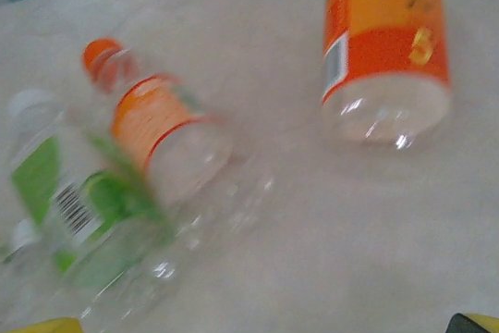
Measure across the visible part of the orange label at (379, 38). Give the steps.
Real size ≈ 5.3 cm
Edge pixels: (325, 38), (444, 38)
Size in pixels = 444 - 325 = 119 px
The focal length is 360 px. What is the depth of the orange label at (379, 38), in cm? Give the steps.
Depth = focal length · real size / size in pixels = 360 · 5.3 / 119 = 16.0 cm
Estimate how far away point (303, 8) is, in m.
0.241
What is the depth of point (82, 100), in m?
0.280
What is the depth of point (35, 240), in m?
0.220
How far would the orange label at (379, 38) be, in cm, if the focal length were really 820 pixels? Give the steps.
Depth = focal length · real size / size in pixels = 820 · 5.3 / 119 = 36.5 cm
